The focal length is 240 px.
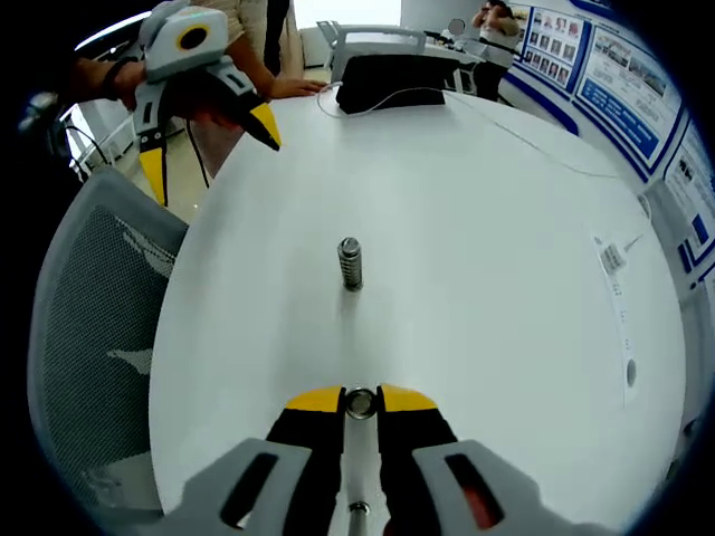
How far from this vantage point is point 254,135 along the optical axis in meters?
0.172

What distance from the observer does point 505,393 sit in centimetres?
15.3

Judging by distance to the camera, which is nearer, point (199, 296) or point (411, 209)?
point (199, 296)

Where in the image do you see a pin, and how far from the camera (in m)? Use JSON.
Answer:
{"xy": [359, 404], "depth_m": 0.108}

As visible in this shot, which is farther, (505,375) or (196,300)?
(196,300)

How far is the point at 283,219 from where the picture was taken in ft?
0.771

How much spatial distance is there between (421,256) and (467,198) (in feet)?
0.355

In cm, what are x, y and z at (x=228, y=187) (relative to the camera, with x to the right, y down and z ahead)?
(-18.1, -12.1, 26.7)

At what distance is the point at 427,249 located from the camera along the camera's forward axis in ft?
0.708

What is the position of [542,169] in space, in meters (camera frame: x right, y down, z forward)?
(0.322, -0.192, 0.296)

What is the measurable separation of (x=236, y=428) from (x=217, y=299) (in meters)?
0.119

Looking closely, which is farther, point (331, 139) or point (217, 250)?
point (331, 139)

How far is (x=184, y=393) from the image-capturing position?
15.1cm

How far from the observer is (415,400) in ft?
0.283

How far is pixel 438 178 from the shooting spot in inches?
10.39

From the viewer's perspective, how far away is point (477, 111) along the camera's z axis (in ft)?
1.273

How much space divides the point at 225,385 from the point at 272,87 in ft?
1.950

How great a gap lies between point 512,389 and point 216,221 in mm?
353
